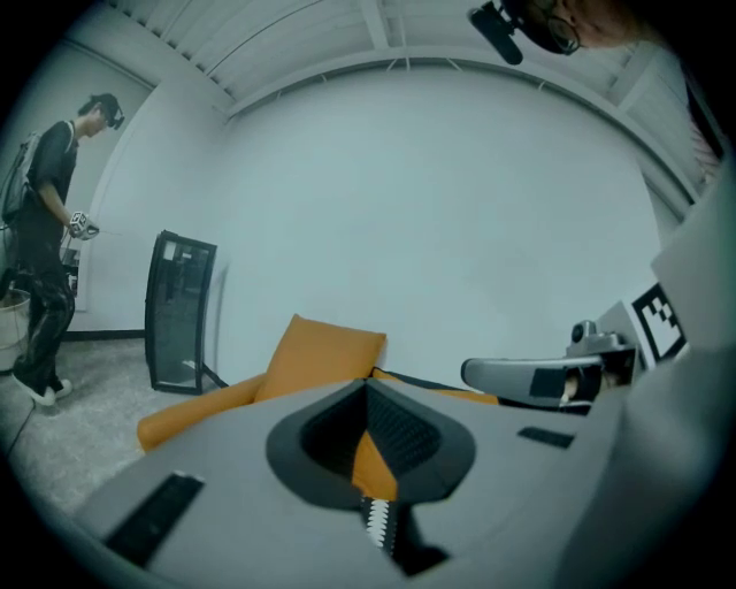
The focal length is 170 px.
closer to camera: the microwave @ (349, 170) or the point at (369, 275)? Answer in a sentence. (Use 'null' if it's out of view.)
null

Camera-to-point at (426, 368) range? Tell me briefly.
Depth: 62.8 cm.

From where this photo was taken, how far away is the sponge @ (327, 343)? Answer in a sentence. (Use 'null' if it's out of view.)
null

